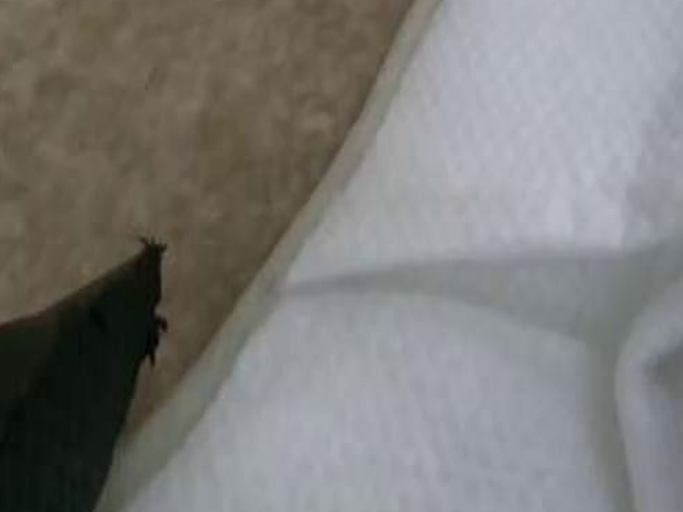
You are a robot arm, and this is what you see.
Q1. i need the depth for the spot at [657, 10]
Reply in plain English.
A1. From the viewpoint of this photo, the spot at [657, 10] is 14.2 cm away.

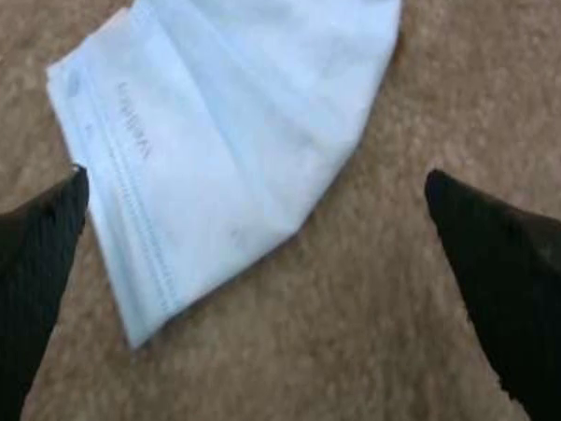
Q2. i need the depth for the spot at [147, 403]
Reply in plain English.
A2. From the viewpoint of this photo, the spot at [147, 403] is 12.2 cm away.

